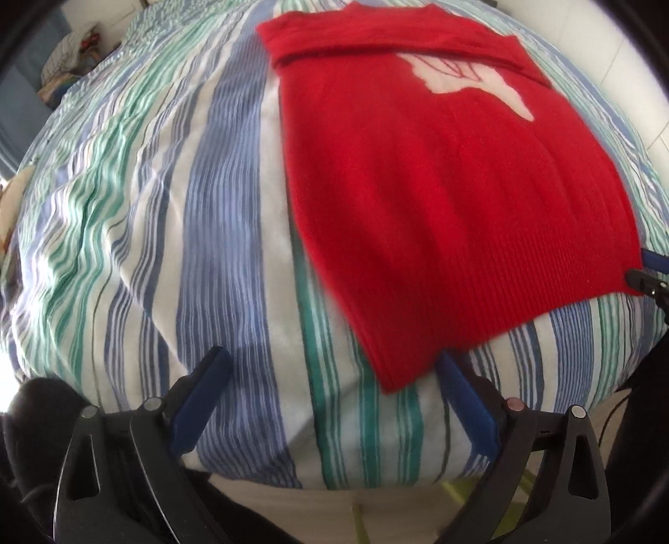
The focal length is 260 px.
Need to know if the spot at pixel (x=185, y=438) is further from the camera than the bed cover at (x=167, y=209).
A: Yes B: No
Answer: B
Does the camera see the spot at pixel (x=294, y=481) from a shorter distance than the sweater at (x=439, y=201)?
A: Yes B: No
Answer: A
I want the one farther from the camera, the spot at pixel (x=315, y=355) or the spot at pixel (x=261, y=110).
A: the spot at pixel (x=315, y=355) B: the spot at pixel (x=261, y=110)
Answer: B
Which of these is closer to the viewer: the spot at pixel (x=147, y=149) or the spot at pixel (x=249, y=388)?
A: the spot at pixel (x=249, y=388) B: the spot at pixel (x=147, y=149)
Answer: A
